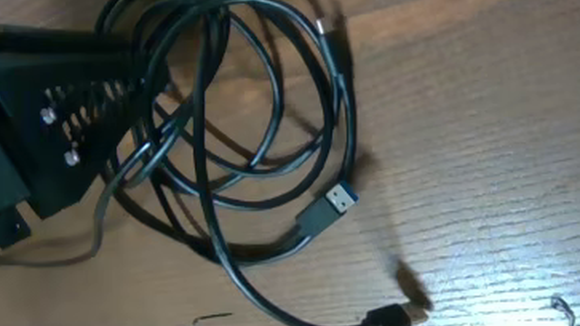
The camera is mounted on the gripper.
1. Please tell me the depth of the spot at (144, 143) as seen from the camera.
30.4 cm
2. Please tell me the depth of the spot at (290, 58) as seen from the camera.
27.4 cm
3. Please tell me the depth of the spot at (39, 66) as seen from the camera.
22.9 cm
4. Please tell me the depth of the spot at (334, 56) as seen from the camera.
25.6 cm
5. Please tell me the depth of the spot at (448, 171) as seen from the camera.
23.7 cm
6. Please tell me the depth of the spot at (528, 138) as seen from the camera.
21.5 cm
